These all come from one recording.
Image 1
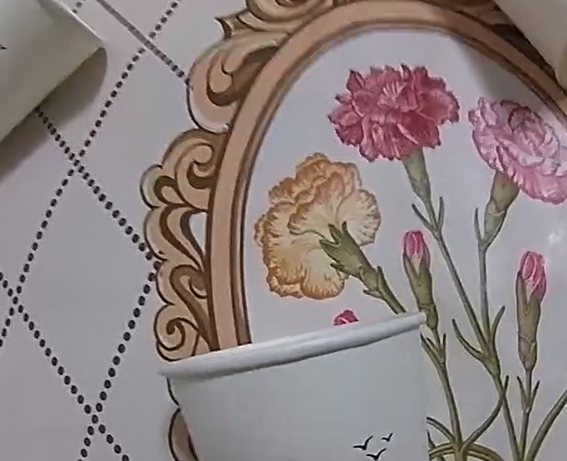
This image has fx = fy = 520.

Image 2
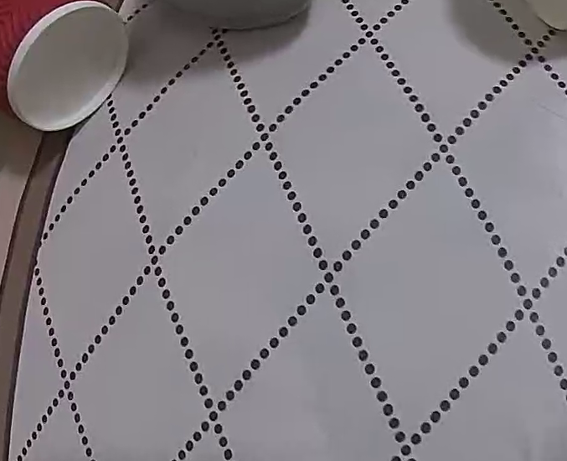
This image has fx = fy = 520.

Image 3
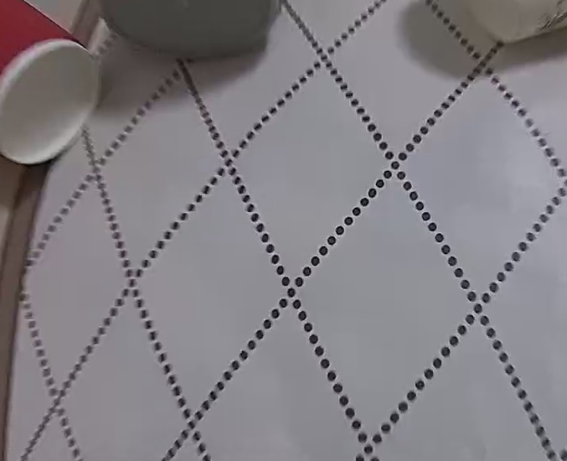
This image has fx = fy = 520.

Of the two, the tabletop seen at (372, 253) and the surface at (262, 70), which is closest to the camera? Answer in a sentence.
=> The tabletop seen at (372, 253) is the nearer one.
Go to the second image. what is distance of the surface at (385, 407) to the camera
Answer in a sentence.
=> The depth is 15.7 cm.
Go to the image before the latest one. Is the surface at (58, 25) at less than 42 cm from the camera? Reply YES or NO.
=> YES
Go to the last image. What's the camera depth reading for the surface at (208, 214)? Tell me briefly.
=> 21.1 cm or so.
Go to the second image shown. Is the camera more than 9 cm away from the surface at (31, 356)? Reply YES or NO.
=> YES
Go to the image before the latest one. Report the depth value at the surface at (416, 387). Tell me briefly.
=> Around 15.7 cm.
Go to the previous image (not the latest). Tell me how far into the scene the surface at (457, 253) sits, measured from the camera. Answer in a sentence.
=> I'd say 16.8 cm.
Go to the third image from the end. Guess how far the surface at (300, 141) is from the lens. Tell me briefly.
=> Somewhere near 19.8 cm.
